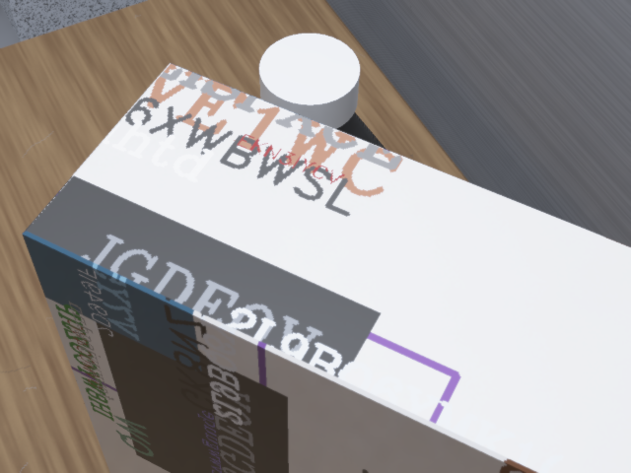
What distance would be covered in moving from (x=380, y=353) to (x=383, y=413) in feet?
0.042

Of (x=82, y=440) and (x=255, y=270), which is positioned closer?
(x=255, y=270)

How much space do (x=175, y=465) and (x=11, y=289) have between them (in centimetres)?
20.8

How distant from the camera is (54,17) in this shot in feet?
4.714

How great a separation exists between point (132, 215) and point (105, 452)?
12.4 centimetres

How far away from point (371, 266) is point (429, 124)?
0.398 meters

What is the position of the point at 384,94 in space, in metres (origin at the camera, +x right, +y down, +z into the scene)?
(0.038, -0.079, 0.564)

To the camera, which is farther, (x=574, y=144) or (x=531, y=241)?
(x=574, y=144)

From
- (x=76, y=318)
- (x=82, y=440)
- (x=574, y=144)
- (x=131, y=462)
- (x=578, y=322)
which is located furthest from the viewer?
(x=574, y=144)

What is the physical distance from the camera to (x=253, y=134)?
10.04 inches

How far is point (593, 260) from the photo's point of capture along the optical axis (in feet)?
0.767

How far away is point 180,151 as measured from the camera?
0.251 metres

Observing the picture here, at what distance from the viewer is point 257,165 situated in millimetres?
249

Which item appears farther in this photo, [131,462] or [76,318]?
[131,462]

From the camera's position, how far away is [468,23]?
0.530m

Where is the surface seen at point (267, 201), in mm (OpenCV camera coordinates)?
(-11, -8, 243)

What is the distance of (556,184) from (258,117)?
28.8 centimetres

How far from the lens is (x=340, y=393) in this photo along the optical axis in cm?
21.8

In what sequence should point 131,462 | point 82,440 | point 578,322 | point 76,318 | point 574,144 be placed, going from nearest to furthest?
point 578,322, point 76,318, point 131,462, point 82,440, point 574,144

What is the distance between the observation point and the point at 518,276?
0.231 meters

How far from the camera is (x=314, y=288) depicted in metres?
0.228

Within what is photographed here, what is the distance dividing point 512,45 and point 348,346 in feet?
1.040

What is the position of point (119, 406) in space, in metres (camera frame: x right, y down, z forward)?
(-0.056, 0.049, 0.294)
